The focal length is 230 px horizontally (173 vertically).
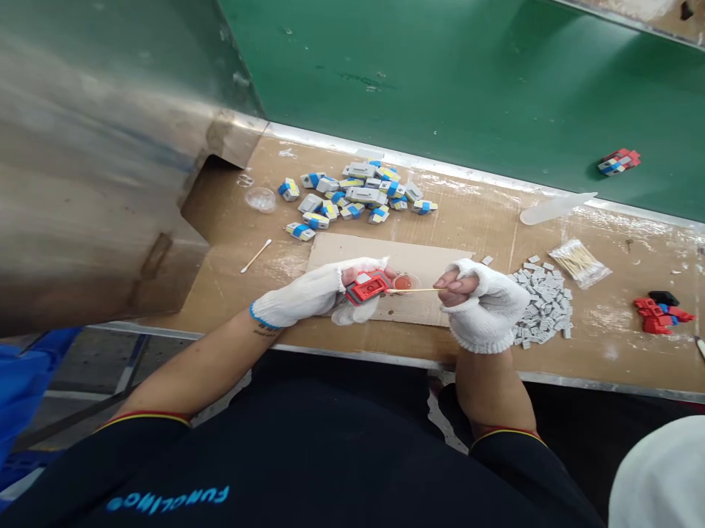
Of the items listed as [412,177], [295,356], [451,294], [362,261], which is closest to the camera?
[451,294]

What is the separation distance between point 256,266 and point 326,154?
0.251m

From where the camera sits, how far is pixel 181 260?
0.289m

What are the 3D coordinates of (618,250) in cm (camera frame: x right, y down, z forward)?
(47.5, -3.1, 36.8)

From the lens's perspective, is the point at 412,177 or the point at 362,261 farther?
the point at 412,177

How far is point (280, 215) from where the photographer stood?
1.133 ft

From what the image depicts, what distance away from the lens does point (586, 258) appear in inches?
13.46

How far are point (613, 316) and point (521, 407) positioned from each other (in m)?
0.281

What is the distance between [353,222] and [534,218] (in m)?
0.292

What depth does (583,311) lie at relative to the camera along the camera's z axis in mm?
346

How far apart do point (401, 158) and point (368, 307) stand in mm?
326

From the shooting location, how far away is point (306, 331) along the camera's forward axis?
32.1 cm

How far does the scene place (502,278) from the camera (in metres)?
0.173

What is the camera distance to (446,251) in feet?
1.131

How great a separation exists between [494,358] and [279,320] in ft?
0.800

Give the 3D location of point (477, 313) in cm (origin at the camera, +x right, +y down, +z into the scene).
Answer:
(10.4, 5.5, 18.2)

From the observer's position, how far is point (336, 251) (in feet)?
1.103

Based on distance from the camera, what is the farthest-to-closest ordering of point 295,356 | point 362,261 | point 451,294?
point 295,356 → point 362,261 → point 451,294

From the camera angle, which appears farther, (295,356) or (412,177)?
(412,177)

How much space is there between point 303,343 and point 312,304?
5.12 inches

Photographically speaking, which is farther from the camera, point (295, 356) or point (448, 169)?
point (448, 169)

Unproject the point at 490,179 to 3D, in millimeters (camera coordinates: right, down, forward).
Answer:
(237, -193, 376)

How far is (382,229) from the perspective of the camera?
13.68 inches
